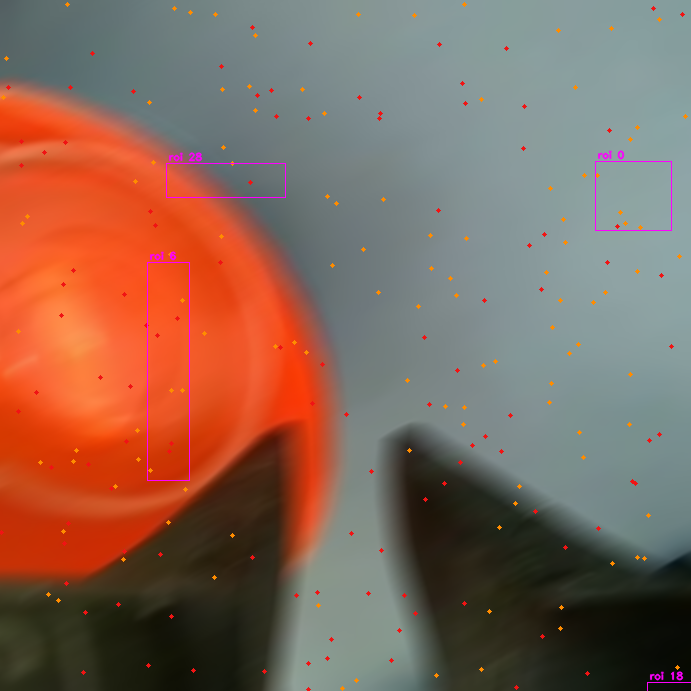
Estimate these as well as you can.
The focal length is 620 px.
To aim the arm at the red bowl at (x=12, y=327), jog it 6.7 cm to the left and 1.4 cm up.
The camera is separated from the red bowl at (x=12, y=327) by 12.9 cm.
